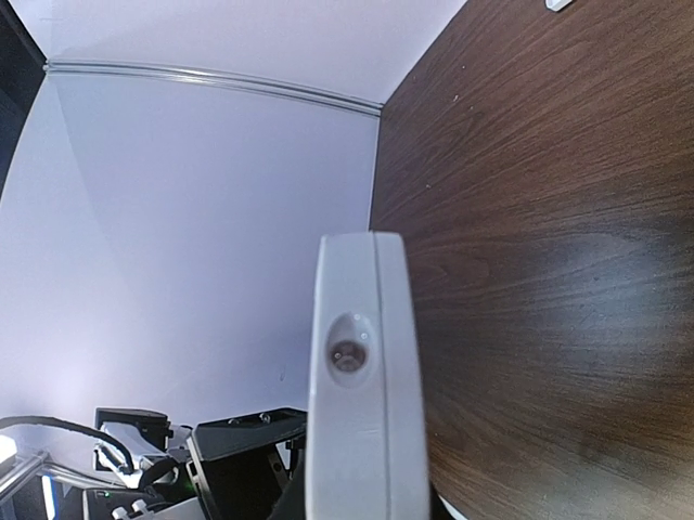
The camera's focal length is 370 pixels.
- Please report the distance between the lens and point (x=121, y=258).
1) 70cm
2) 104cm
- 1)
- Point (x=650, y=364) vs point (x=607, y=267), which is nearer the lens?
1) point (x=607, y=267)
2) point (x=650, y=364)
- 2)
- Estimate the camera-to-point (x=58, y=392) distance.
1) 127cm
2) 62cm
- 2)
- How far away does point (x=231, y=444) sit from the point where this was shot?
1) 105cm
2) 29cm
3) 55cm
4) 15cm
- 4)
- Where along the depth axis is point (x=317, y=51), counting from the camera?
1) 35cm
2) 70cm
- 2)
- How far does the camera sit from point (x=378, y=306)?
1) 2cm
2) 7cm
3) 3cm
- 2)
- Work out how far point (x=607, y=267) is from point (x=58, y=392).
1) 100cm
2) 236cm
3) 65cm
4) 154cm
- 1)
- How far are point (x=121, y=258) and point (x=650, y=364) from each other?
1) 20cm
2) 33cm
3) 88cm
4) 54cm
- 3)
